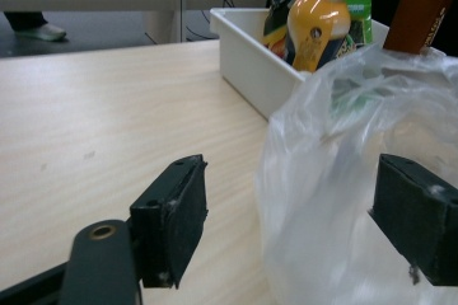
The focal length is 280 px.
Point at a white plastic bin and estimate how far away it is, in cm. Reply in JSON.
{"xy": [251, 60], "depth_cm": 31.3}
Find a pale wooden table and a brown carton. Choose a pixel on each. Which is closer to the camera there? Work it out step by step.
Pale wooden table: pixel (108, 121), depth ≈ 27.9 cm
Brown carton: pixel (415, 20), depth ≈ 35.5 cm
Compare the depths: 27.9 < 35.5
Answer: pale wooden table
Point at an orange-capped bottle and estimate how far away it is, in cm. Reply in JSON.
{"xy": [314, 28], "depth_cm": 24.8}
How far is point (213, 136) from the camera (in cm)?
29.3
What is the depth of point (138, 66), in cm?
36.9
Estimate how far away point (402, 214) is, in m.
0.09
